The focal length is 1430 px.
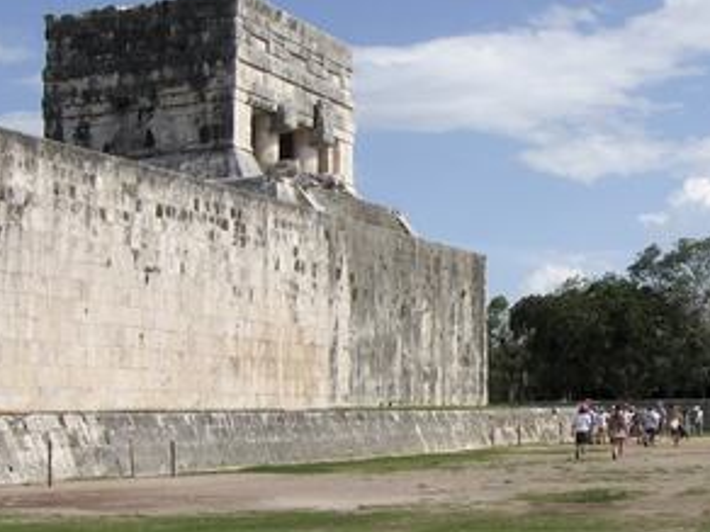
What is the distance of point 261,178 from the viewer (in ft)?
87.1

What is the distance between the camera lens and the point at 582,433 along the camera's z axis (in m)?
30.0

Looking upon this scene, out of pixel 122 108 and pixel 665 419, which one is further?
pixel 665 419

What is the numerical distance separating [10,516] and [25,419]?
5.22 m

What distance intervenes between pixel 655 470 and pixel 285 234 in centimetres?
816

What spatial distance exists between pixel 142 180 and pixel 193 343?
9.48 ft

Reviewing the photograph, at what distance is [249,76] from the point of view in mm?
27103

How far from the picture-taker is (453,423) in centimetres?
2949

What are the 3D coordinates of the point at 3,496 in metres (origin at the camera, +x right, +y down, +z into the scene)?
(-3.75, 2.48, 15.45)

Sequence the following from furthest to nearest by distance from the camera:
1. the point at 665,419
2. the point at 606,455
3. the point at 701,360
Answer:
the point at 701,360
the point at 665,419
the point at 606,455

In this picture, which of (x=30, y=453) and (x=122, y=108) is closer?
(x=30, y=453)

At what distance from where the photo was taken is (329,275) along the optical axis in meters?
27.5

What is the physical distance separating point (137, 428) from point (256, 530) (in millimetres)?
8590

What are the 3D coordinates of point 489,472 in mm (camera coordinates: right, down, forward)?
(1984, 3039, 20820)

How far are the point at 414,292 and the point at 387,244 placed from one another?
163 centimetres

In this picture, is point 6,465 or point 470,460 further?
point 470,460

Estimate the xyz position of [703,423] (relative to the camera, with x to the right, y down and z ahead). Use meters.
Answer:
(11.58, 5.24, 46.68)

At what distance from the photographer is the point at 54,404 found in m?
20.1

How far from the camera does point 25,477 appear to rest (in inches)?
692

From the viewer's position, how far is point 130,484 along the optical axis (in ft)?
57.8

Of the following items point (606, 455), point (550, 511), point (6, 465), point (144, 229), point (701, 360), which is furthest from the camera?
point (701, 360)

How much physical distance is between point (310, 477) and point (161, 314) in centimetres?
461

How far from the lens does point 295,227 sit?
2629 centimetres
